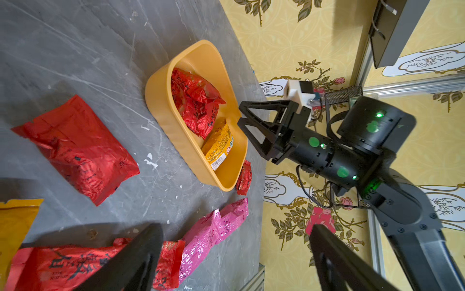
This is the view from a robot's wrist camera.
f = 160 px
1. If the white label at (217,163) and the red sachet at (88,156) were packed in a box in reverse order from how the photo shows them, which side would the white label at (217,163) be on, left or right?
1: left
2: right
1
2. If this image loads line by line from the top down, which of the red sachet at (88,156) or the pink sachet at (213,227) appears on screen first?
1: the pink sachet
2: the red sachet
2
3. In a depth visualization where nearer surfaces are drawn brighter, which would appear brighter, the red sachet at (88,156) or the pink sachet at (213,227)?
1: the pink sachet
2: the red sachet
2
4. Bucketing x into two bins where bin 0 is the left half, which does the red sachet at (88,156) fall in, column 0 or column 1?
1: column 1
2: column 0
2
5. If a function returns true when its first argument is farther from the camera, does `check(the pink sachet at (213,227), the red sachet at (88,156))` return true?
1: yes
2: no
1
